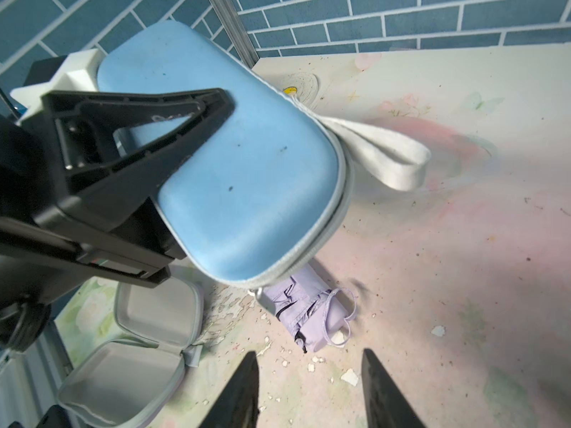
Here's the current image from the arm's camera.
For which would a laser rangefinder at the camera measure a longer light flight time: the lilac umbrella at pixel (308,311) or the blue sleeve at pixel (253,185)?
The lilac umbrella.
A scanner reads this picture one horizontal line at a time, beginning with the top line. Which of the lilac umbrella at pixel (308,311) or the blue sleeve at pixel (253,185) does it reach first?
The blue sleeve.
